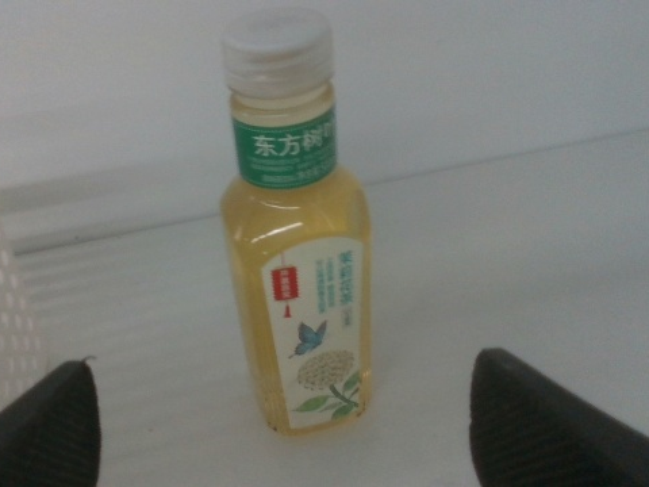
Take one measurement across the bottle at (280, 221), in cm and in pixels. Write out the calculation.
Real span: about 6.0 cm
Opposite edges: (225, 231), (367, 207)
Apparent span = sqrt((367 - 225)^2 + (231 - 207)^2) = 144 px
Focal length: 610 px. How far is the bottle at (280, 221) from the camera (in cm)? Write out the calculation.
Distance from the camera = focal length * real span / apparent span = 610 * 6.0 / 144 = 25.4 cm
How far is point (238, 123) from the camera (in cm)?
23.0
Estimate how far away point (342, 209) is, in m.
0.243
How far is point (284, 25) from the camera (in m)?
0.229
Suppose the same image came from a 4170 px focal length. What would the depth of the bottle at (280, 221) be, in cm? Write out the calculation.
Distance from the camera = focal length * real span / apparent span = 4170 * 6.0 / 144 = 173.8 cm
